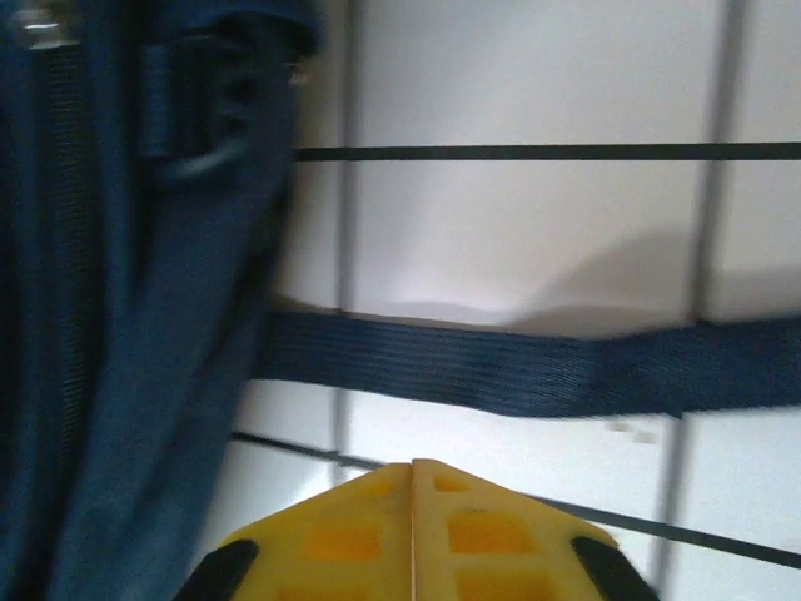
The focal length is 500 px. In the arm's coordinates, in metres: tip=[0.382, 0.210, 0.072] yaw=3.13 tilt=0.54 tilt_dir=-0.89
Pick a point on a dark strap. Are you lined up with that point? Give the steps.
Dark strap: at (526, 371)
Spot straight below the gripper: (478, 411)
Gap right in the image ≈ 0.014 m
Gap up in the image ≈ 0.012 m
Image right, in the arm's axes = (cos(yaw), sin(yaw)) = (cos(3.13), sin(3.13)) = (-1.000, 0.012)
Image up, in the arm's axes = (-sin(yaw), cos(yaw)) = (-0.012, -1.000)
Move = gap right × image right + gap up × image up = 0.014 × (-1.000, 0.012) + 0.012 × (-0.012, -1.000) = (-0.014, -0.012) m
New position = tip + move = (0.382, 0.210) + (-0.014, -0.012) = (0.368, 0.198) m
Distance to move = √((-0.014)² + (-0.012)²) = 0.018 m
Lined up (within 0.02 m)? 0.018 < 0.02, so yes
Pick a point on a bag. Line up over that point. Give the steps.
Bag: at (113, 326)
Spot straight below the gripper: (478, 411)
Gap right in the image ≈ -0.085 m
Gap up in the image ≈ 0.028 m
Image right, in the arm's axes = (cos(yaw), sin(yaw)) = (cos(3.13), sin(3.13)) = (-1.000, 0.012)
Image up, in the arm's axes = (-sin(yaw), cos(yaw)) = (-0.012, -1.000)
Move = gap right × image right + gap up × image up = -0.085 × (-1.000, 0.012) + 0.028 × (-0.012, -1.000) = (0.085, -0.029) m
New position = tip + move = (0.382, 0.210) + (0.085, -0.029) = (0.467, 0.181) m
Distance to move = √(0.085² + (-0.029)²) = 0.090 m
Lined up before moving (within 0.02 m)? 0.090 ≥ 0.02, so no
